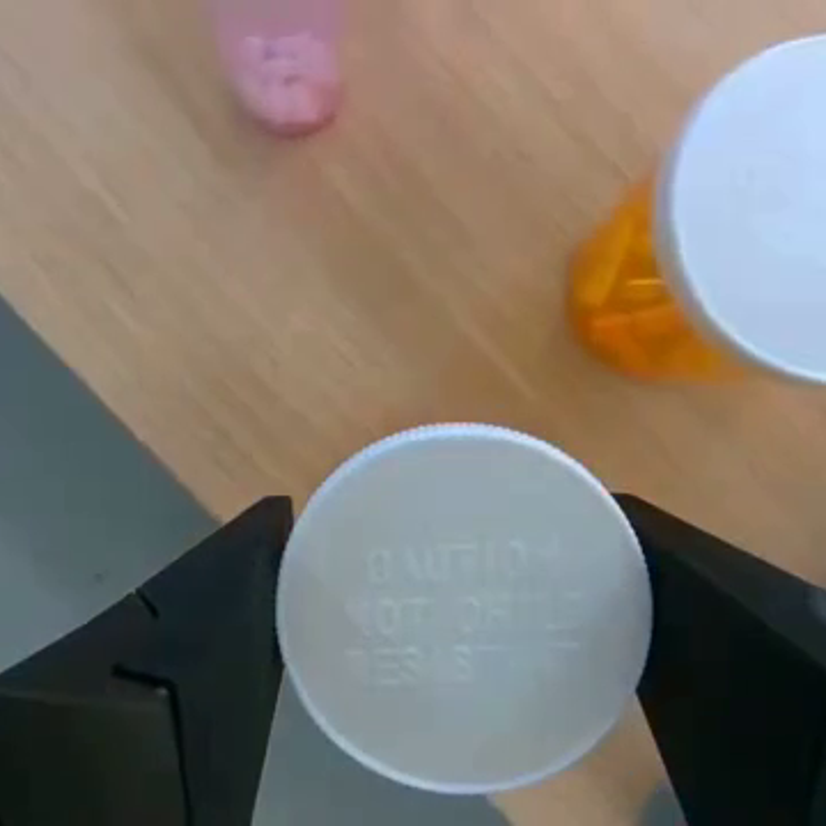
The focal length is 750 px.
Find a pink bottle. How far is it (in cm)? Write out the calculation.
Position in the image: (269, 67)
Endpoints: (228, 67), (338, 67)
Size in pixels = 338 - 228 = 110 px
Real size ≈ 2.3 cm
Depth = focal length · real size / size in pixels = 750 · 2.3 / 110 = 15.7 cm
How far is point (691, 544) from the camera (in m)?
0.088
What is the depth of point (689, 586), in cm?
8.3
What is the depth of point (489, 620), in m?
0.090
